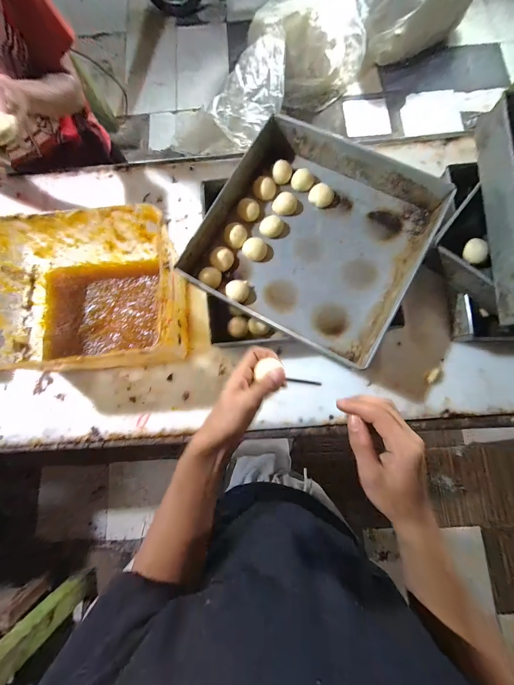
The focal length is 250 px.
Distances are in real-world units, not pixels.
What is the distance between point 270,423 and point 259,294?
11.45 inches

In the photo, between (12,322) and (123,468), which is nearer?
(12,322)

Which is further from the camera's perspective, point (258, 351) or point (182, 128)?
point (182, 128)

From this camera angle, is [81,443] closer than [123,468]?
Yes

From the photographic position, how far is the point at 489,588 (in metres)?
1.27

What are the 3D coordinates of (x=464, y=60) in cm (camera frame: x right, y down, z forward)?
(142.1, -193.2, 172.9)

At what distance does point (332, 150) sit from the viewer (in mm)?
546

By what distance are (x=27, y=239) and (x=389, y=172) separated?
2.521 feet

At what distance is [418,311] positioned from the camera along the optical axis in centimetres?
57.7

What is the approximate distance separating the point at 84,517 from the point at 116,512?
168 mm

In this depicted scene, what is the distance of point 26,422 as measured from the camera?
60.5cm

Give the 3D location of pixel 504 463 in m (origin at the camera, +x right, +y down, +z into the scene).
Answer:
(1.374, 0.669, 1.399)

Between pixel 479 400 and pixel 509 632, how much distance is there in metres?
1.58

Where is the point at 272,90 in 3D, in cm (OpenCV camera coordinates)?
(9.8, -161.6, 161.7)

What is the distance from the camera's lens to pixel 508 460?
4.591 ft

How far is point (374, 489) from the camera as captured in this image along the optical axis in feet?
0.94

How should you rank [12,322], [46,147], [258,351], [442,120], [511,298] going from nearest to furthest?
[258,351] < [511,298] < [12,322] < [46,147] < [442,120]

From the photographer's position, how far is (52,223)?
1.600 feet

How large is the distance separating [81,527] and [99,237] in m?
1.65

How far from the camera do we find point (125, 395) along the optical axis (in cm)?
59.6

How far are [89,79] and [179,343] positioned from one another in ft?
6.42

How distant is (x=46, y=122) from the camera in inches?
25.48

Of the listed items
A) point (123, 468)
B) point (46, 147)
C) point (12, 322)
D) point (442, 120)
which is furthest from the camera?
point (442, 120)
